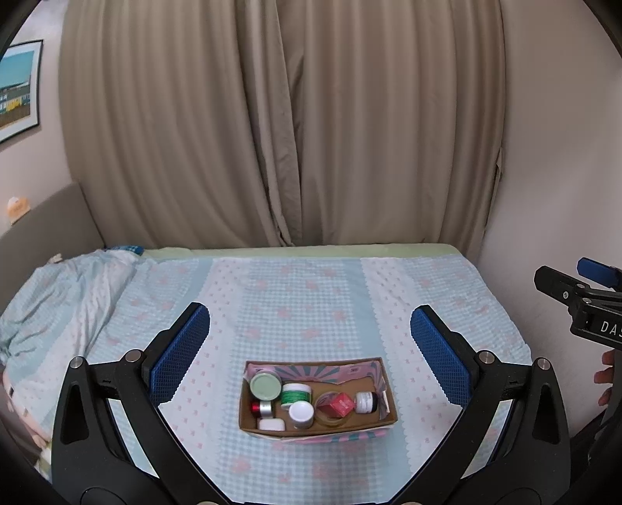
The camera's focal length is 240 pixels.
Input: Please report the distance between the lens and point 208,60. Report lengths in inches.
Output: 22.4 inches
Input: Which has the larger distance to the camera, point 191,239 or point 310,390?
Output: Point 191,239
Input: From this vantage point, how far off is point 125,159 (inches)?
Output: 29.9 inches
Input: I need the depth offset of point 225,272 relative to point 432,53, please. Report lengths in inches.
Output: 14.3 inches
